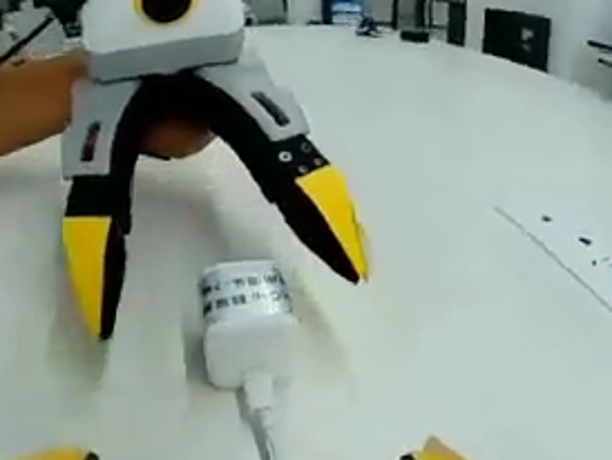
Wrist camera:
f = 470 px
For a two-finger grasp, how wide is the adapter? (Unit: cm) 3.3 centimeters
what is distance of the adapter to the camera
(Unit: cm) 16.4 centimeters
